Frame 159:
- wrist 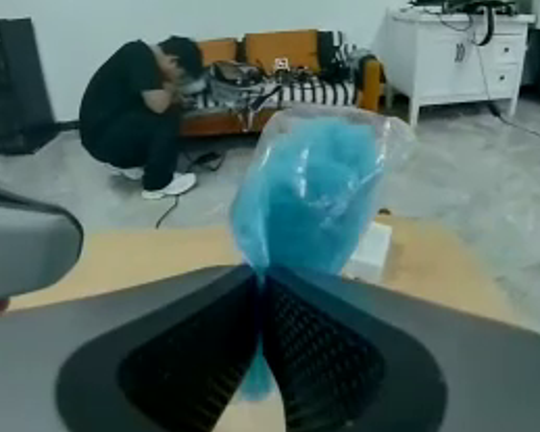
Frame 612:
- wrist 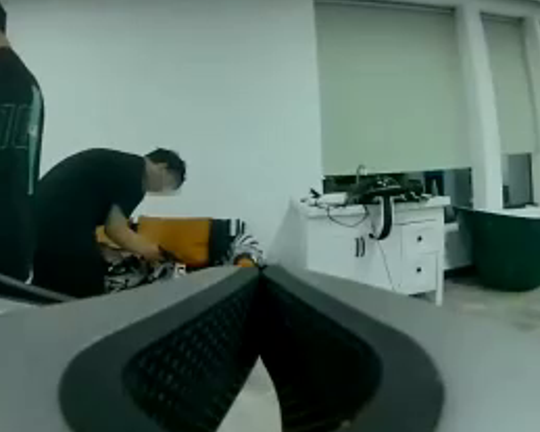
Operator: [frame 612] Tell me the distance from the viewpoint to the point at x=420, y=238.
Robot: about 6.7 feet
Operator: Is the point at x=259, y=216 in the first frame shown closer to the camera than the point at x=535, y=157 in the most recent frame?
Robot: yes
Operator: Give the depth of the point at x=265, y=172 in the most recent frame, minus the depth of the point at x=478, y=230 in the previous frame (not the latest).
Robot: 3.6 feet
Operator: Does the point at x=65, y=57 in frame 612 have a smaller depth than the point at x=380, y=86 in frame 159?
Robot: no
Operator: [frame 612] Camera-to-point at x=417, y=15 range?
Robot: about 7.7 feet
